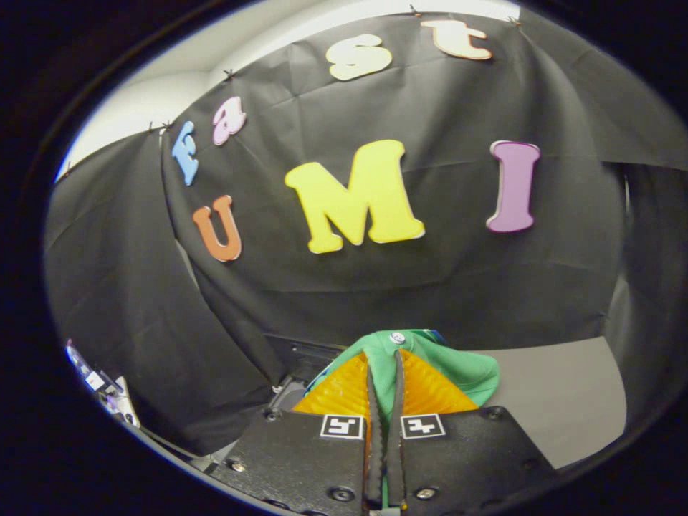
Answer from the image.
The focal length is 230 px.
Could you estimate how far the washing machine located at (295, 357) is from the camera (centimeters)? Number only. -> 54.7
Depth of the black cloth booth wall located at (424, 287) from the viewer (centimeters)? Number only. -> 65.2
whats closer to the camera pixel (422, 178) or pixel (221, 173) -> pixel (422, 178)
Camera-wise, pixel (362, 92) or pixel (293, 160), which is closer? -> pixel (362, 92)
